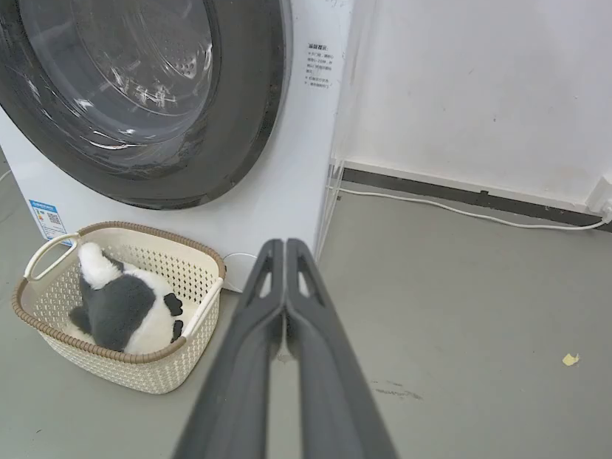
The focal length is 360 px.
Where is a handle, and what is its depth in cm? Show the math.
Pixel: (197, 319)
Edges: (184, 337), (222, 280)
Size in pixels = sqrt((222 - 184)**2 + (337 - 280)**2) = 69 px
Actual size ~ 10.1 cm
Depth = focal length * actual size / size in pixels = 360 * 10.1 / 69 = 52.7 cm
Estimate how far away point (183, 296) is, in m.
0.703
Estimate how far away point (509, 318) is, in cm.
73.0
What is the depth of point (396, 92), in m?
0.902
